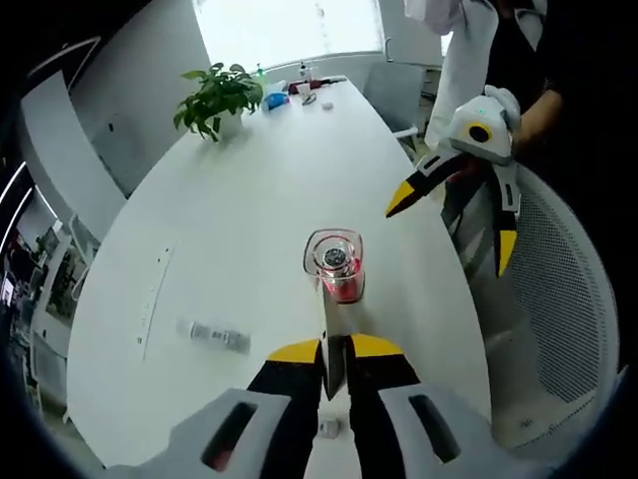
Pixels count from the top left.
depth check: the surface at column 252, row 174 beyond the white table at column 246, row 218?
yep
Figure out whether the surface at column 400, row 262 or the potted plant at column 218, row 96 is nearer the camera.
the surface at column 400, row 262
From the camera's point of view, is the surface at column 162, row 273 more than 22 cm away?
yep
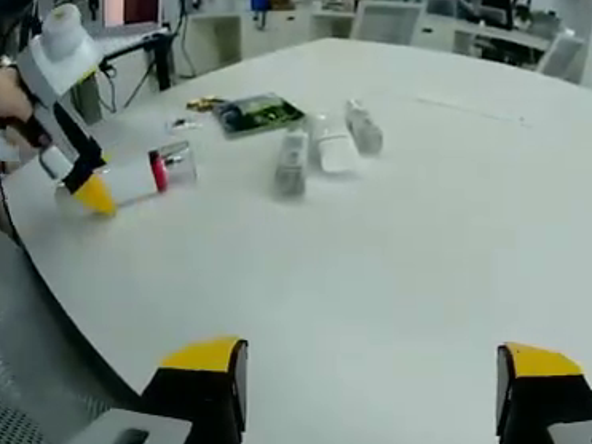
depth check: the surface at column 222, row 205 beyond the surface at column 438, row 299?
yep
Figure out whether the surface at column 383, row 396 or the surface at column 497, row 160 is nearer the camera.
the surface at column 383, row 396
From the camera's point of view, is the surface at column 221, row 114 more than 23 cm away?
yep
